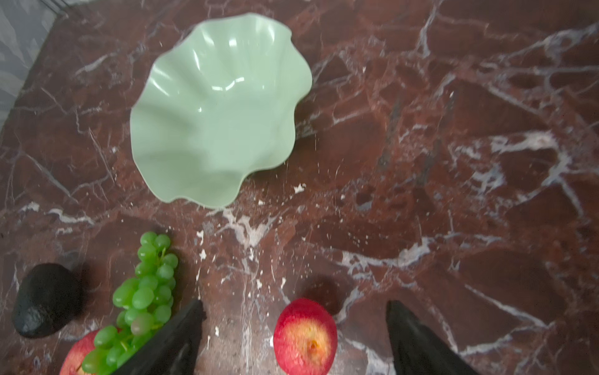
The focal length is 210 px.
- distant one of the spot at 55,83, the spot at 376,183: The spot at 55,83
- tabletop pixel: 454,194
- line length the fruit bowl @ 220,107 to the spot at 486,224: 337 mm
